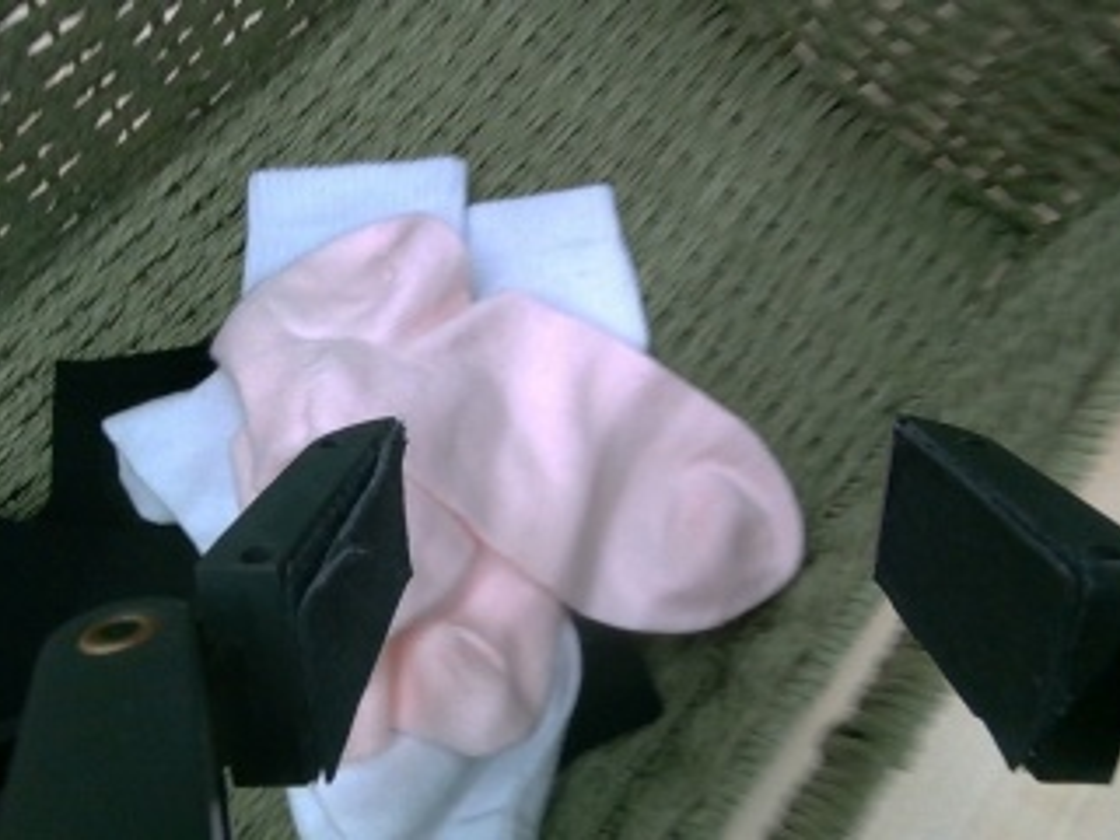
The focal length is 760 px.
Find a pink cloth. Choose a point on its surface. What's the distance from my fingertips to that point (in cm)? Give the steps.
Where the fingertips would meet: pixel (635, 470), depth ≈ 11.4 cm
Pink cloth: pixel (600, 495), depth ≈ 21.5 cm
Forward = object depth − fingertip depth = 21.5 − 11.4 = 10.1 cm
Right of the fingertips ≈ -0.1 cm
Down from the fingertips ≈ 1.4 cm
Straight-line distance = √(forward² + right² + down²) = √(10.1² + (-0.1)² + 1.4²) = 10.2 cm
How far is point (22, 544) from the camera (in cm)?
19.5
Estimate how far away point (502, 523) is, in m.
0.20
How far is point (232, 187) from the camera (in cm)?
25.0
